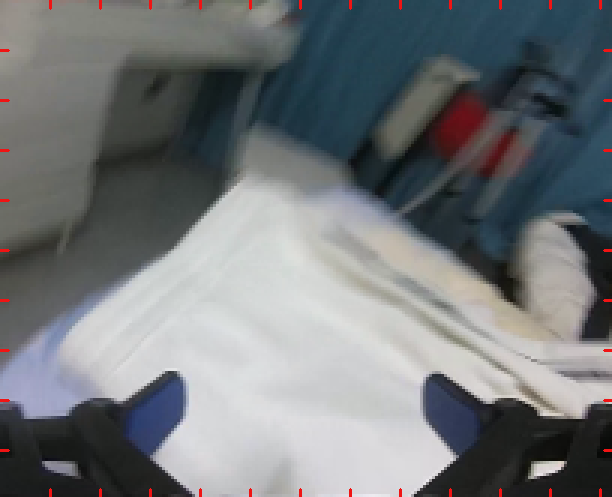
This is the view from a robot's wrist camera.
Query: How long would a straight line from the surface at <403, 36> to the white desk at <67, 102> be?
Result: About 4.2 feet
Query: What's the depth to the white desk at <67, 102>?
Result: About 3.2 feet
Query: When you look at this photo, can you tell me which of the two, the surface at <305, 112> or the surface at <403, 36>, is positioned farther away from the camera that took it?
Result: The surface at <305, 112>
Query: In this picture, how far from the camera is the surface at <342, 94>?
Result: About 5.7 feet
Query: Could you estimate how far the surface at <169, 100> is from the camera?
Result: About 6.3 feet
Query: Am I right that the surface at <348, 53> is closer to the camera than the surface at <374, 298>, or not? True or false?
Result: False
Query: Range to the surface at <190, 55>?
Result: About 4.2 feet
